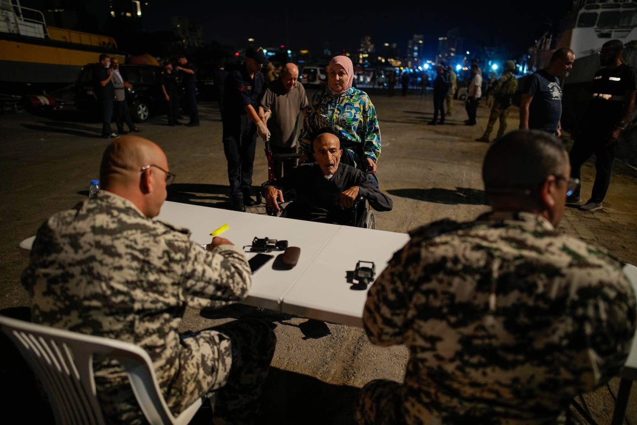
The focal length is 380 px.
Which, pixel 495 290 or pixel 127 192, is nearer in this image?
pixel 495 290

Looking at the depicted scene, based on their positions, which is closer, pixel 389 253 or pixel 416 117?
pixel 389 253

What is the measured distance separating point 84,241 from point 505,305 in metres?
1.37

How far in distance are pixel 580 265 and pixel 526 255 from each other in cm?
15

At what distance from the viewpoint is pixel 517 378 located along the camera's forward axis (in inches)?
43.7

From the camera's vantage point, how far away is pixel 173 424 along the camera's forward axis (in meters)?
1.50

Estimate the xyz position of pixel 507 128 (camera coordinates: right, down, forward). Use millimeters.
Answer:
(6350, -2810, 12828)

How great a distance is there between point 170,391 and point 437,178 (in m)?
6.40

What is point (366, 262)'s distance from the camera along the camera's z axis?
83.2 inches

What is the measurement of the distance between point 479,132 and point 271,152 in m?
8.82

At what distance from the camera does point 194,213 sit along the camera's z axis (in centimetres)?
288

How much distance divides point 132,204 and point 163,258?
0.88 ft

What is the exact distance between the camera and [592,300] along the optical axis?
104 centimetres

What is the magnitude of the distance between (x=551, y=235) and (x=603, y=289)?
0.19 meters

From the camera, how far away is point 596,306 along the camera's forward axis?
1047mm

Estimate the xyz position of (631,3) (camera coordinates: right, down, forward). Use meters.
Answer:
(14.21, -9.50, 17.34)

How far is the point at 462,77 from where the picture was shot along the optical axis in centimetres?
4788

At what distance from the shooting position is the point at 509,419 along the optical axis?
119 centimetres

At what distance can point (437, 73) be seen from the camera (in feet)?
40.9

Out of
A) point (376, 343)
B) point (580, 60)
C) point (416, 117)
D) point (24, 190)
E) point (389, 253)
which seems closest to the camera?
point (376, 343)

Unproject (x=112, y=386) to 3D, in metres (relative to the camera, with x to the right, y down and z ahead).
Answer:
(-0.77, 0.65, 1.42)

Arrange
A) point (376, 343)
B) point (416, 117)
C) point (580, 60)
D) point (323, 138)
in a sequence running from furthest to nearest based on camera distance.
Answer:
point (416, 117) > point (580, 60) > point (323, 138) > point (376, 343)

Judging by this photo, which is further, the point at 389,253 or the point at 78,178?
the point at 78,178
